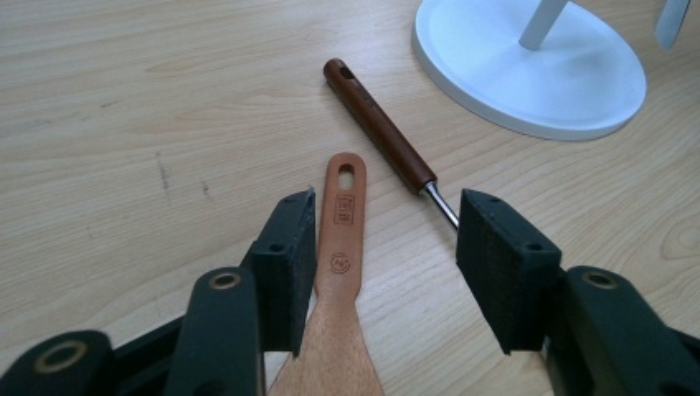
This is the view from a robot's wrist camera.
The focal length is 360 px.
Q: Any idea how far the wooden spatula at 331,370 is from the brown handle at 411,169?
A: I'd say 4.8 inches.
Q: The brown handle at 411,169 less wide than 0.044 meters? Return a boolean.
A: True
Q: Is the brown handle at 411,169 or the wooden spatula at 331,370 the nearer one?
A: Going with the wooden spatula.
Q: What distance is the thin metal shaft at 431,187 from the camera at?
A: 8.6 inches.
